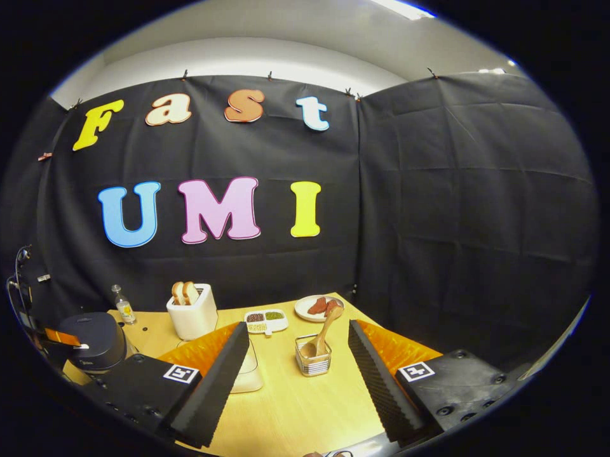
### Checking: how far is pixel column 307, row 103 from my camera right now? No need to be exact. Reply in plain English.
It's roughly 106 centimeters from the lens.

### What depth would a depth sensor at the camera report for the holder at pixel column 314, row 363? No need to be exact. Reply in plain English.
I'd estimate 39 centimeters.

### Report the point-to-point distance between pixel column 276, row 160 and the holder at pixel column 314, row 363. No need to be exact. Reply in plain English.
I get 97 centimeters.

